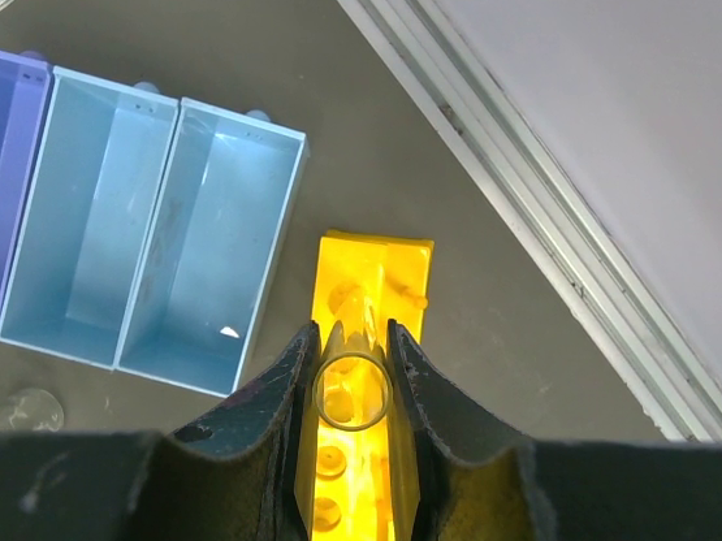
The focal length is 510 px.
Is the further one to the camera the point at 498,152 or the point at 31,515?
the point at 498,152

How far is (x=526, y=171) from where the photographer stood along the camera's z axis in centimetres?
40.4

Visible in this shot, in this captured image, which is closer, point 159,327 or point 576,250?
point 159,327

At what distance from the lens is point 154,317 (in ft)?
1.152

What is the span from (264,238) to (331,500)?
0.601 feet

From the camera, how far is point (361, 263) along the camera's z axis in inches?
11.30

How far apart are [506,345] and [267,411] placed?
33.0 centimetres

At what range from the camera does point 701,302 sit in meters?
0.368

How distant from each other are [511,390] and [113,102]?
35.4 centimetres

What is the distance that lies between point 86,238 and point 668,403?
47.2 cm

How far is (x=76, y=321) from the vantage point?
373 millimetres

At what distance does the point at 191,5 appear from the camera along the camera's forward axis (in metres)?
0.368

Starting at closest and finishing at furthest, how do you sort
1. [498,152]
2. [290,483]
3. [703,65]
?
[290,483]
[703,65]
[498,152]

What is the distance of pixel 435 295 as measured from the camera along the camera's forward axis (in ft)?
1.259

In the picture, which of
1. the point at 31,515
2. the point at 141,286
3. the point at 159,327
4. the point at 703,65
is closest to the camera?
the point at 31,515

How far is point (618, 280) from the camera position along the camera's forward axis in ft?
1.384

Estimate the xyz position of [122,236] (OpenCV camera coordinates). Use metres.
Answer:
(-0.174, -0.025, 0.374)

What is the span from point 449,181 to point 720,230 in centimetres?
17.3

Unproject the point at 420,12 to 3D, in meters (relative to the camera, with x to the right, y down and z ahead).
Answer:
(0.046, -0.197, 0.384)

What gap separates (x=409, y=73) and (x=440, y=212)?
10.8 centimetres

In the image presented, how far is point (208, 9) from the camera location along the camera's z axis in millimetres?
368

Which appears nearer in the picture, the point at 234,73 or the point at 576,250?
the point at 234,73

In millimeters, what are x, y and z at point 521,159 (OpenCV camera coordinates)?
(128, -89, 404)
